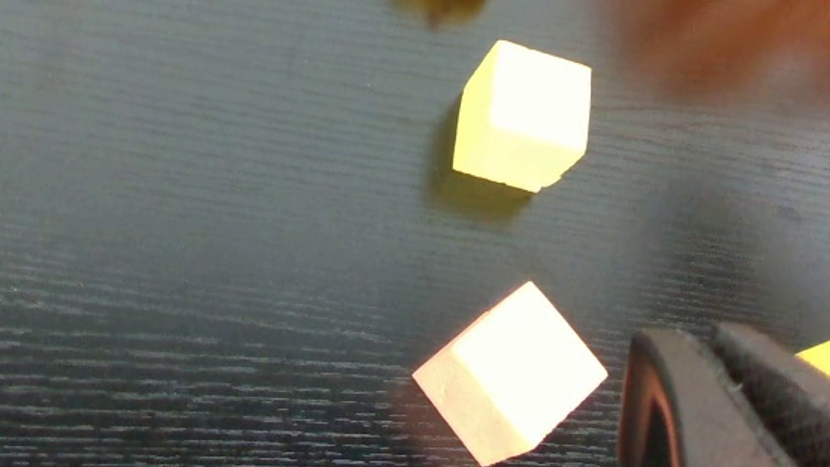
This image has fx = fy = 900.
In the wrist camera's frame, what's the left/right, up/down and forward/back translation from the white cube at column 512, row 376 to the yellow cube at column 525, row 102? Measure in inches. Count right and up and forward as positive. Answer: [0.6, 3.4, 2.0]
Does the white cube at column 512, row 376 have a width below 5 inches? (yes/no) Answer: Yes.
